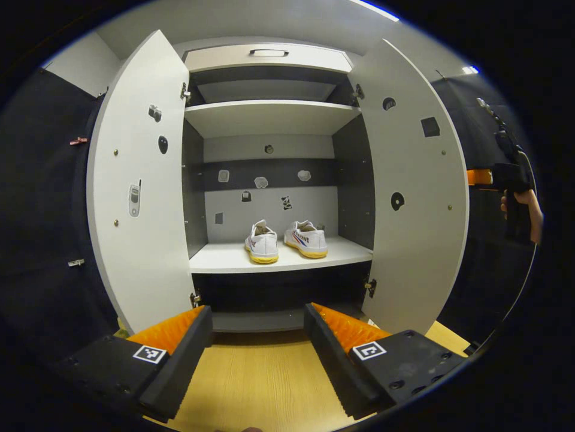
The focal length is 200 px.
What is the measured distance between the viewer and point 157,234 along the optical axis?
259 millimetres

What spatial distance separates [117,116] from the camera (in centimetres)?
13.3

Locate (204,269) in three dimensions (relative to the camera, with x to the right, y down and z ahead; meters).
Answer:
(-0.183, 0.137, 0.386)

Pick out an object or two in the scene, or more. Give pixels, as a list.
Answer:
- shoe cabinet (271, 60)

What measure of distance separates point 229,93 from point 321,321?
29.46 inches

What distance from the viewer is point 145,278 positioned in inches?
8.10

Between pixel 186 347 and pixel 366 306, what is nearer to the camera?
pixel 186 347

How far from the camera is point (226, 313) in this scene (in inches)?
17.49

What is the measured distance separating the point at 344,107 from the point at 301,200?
0.395 meters

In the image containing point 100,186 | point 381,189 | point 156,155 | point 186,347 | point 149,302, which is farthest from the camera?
point 381,189

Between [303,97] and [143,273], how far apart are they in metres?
0.787

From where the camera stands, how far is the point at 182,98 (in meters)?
0.331

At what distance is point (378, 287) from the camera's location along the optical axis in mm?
394

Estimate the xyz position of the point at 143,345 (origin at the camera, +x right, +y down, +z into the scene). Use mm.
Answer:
(-71, 80, 56)

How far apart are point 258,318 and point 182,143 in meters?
0.549

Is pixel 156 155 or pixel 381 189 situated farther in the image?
pixel 381 189

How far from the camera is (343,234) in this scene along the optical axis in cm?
66.3

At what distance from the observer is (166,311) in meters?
0.244
